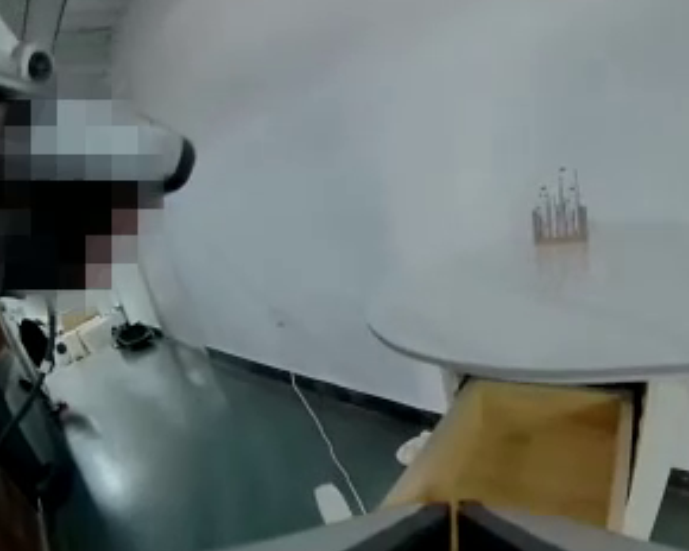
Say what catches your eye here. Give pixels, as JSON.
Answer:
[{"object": "drawer", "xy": [540, 452]}]

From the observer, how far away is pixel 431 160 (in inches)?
36.47

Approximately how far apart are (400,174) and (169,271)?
2251 millimetres

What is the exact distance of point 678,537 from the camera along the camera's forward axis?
0.550 meters

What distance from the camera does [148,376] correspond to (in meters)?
2.839

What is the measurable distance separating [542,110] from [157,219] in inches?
99.46

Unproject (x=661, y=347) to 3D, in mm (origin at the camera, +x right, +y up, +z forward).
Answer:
(254, -54, 212)

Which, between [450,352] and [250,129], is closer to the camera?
[450,352]

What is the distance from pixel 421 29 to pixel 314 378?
1.482m

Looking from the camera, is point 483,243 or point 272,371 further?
point 272,371

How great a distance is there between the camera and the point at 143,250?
305.4cm

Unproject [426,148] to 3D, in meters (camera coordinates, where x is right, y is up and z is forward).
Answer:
(0.203, 0.342, 0.926)

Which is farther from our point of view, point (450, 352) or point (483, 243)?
point (483, 243)

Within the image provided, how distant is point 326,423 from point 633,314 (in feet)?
4.843

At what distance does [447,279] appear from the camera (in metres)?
0.543

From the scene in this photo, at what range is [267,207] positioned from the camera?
152.1 centimetres

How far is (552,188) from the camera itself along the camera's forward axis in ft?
1.953

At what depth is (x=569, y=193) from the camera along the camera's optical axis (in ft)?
1.899
